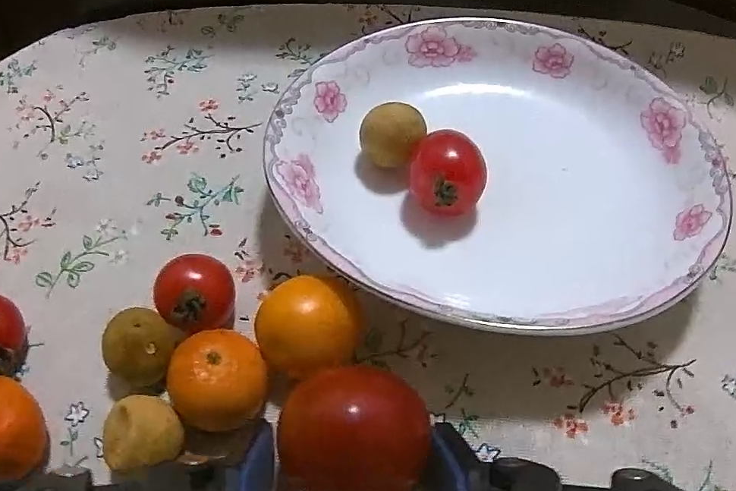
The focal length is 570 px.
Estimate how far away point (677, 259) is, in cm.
17.1
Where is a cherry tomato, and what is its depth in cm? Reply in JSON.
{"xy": [445, 165], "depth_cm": 19.3}
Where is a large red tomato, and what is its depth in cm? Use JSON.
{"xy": [352, 425], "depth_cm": 13.3}
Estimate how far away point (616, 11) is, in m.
0.261
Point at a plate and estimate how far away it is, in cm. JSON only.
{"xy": [601, 216], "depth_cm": 20.7}
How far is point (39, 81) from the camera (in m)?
0.315
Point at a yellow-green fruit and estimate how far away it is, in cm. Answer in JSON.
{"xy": [142, 432], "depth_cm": 15.4}
